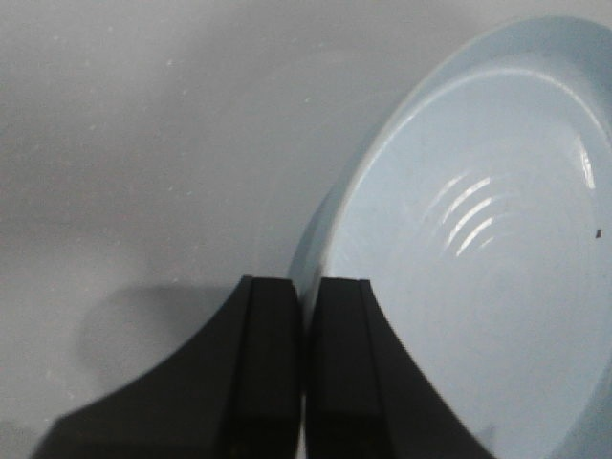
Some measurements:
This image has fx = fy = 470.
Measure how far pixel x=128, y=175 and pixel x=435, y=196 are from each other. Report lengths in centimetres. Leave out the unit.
9.9

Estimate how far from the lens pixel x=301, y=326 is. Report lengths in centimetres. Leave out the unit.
10.5

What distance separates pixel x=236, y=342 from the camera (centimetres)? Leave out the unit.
8.6

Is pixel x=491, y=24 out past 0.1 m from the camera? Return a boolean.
True

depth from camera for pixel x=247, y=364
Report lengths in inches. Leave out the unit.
3.2

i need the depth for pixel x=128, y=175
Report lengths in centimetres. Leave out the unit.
14.7

